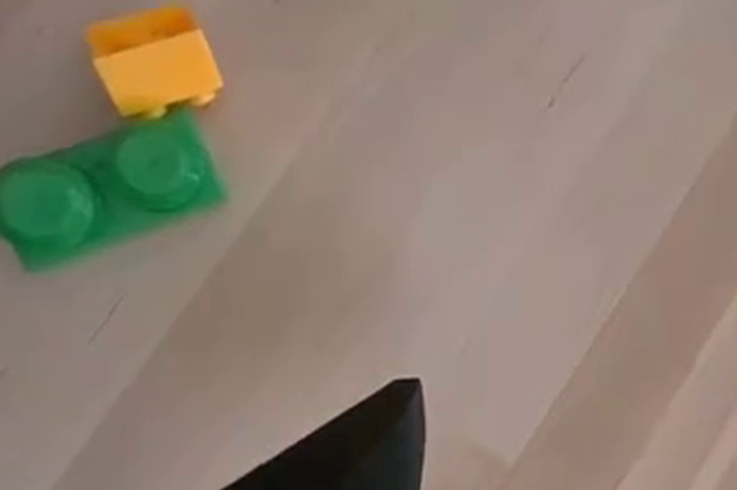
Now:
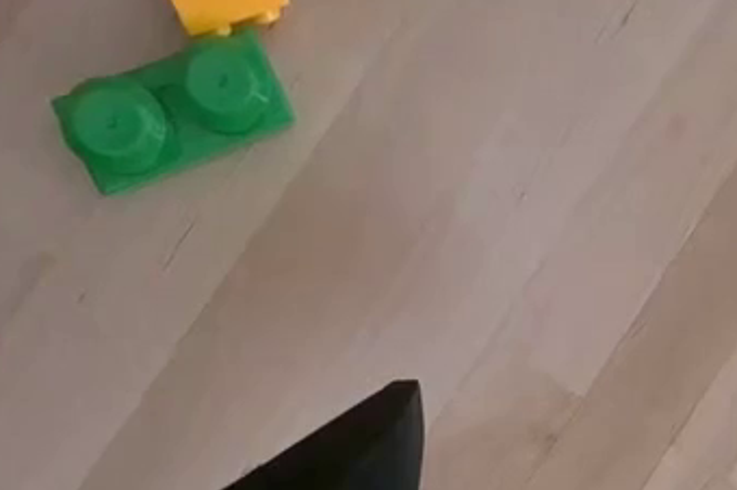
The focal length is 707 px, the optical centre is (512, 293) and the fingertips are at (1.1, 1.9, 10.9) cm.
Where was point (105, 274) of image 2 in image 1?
[27, 349]
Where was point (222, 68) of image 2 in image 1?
[153, 149]
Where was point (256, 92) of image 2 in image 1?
[188, 171]
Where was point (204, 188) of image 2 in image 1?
[135, 261]
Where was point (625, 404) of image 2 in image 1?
[556, 470]
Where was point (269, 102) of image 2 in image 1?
[201, 181]
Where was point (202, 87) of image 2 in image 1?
[133, 167]
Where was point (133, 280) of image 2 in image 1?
[57, 354]
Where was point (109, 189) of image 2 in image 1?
[34, 266]
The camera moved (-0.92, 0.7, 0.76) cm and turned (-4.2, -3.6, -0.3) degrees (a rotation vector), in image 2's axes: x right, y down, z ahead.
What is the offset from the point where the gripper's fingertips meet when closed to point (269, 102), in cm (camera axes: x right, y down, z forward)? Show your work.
Same point in image 1: (201, 181)
Lens distortion: small
Corrected for the turn = (201, 181) rotated by (4.2, 3.6, 0.3) degrees = (249, 129)
Disparity in y = 129 - 102 = 27 px
Pixels from centre = 129 - 293 = -164 px
Depth = (focal length * move down - pixels from centre * move ahead) / disparity = (707 * 0.7 - (-164) * 0.76) / 27 = (494.9 - (-124.64)) / 27 = 619.54 / 27 = 22.9 cm
Right of the camera = (x - centre x) * depth / focal length = (269 - 512) * 22.9 / 707 = -7.9 cm
Down from the camera = (y - centre y) * depth / focal length = (102 - 293) * 22.9 / 707 = -6.2 cm
Offset = (right, down, depth) - fingertips = (-7.9, -6.2, 22.9) - (1.1, 1.9, 10.9) = (-9.0, -8.1, 12.0) cm
Would the fingertips close on that exact spot? no
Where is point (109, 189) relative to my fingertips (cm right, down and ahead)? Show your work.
Same point in image 1: (34, 266)
Lens distortion: small
Corrected for the turn = (34, 266) rotated by (4.2, 3.6, 0.3) degrees = (94, 214)
Disparity in y = 214 - 189 = 25 px
Pixels from centre = 214 - 293 = -79 px
Depth = (focal length * move down - pixels from centre * move ahead) / disparity = (707 * 0.7 - (-79) * 0.76) / 25 = (494.9 - (-60.04)) / 25 = 554.94 / 25 = 22.2 cm
Right of the camera = (x - centre x) * depth / focal length = (109 - 512) * 22.2 / 707 = -12.7 cm
Down from the camera = (y - centre y) * depth / focal length = (189 - 293) * 22.2 / 707 = -3.3 cm
Offset = (right, down, depth) - fingertips = (-12.7, -3.3, 22.2) - (1.1, 1.9, 10.9) = (-13.8, -5.2, 11.3) cm
Would the fingertips close on that exact spot? no
